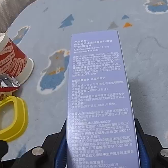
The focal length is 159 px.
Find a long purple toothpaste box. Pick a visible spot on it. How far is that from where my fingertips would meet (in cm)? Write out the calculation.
Where the fingertips would meet: pixel (103, 126), depth ≈ 12.9 cm
Long purple toothpaste box: pixel (99, 105), depth ≈ 10.2 cm
Forward = object depth − fingertip depth = 10.2 − 12.9 = -2.7 cm
Right of the fingertips ≈ -0.3 cm
Down from the fingertips ≈ -2.2 cm
Total distance = √(forward² + right² + down²) = √((-2.7)² + (-0.3)² + (-2.2)²) = 3.5 cm
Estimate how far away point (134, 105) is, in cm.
17.6
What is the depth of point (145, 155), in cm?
7.7
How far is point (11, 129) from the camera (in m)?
0.18
